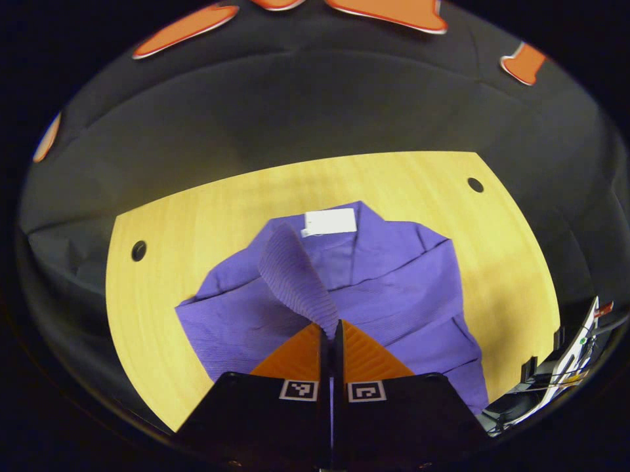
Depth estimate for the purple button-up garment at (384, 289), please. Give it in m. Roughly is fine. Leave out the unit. 0.33
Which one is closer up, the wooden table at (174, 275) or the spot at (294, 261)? spot at (294, 261)
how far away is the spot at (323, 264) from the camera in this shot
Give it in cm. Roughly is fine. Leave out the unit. 36
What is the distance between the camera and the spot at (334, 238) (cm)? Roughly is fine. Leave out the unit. 38
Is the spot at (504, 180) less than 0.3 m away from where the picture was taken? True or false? false
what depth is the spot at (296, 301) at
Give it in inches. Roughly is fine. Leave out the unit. 6
